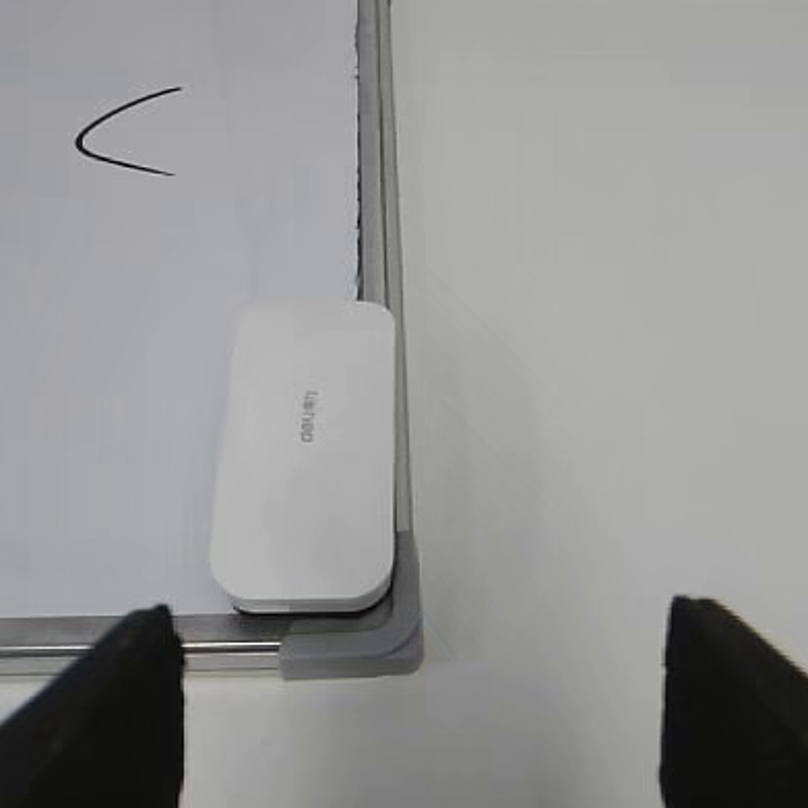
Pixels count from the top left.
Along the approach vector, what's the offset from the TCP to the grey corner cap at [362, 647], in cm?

About 17.0 cm along the axis.

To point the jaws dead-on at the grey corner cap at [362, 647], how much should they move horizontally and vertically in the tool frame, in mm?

You'd move 16 mm to the left and 116 mm down.

